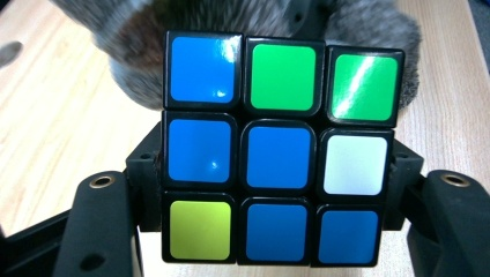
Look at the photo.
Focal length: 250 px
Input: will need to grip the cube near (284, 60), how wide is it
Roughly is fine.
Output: 2 cm
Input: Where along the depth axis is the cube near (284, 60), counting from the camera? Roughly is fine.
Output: 6 cm
